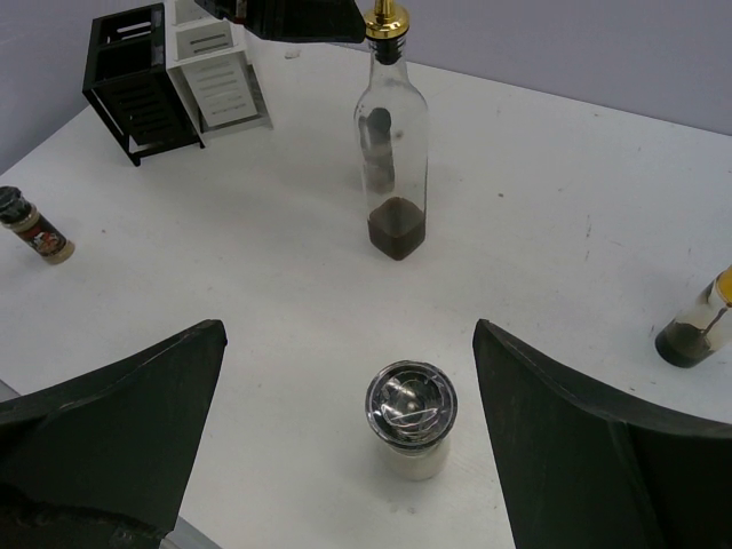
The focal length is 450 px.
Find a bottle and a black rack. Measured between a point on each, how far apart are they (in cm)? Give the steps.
Bottle: at (392, 117), depth ≈ 37.4 cm
Black rack: at (128, 86), depth ≈ 58.2 cm
Difference in the image plane ≈ 35.4 cm
Depth difference = 58.2 - 37.4 = 20.8 cm
Straight-line distance = √(difference in the image plane² + depth difference²) = √(35.4² + 20.8²) = 41.1 cm
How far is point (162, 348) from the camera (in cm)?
11.2
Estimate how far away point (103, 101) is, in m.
0.59
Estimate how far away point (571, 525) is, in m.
0.08
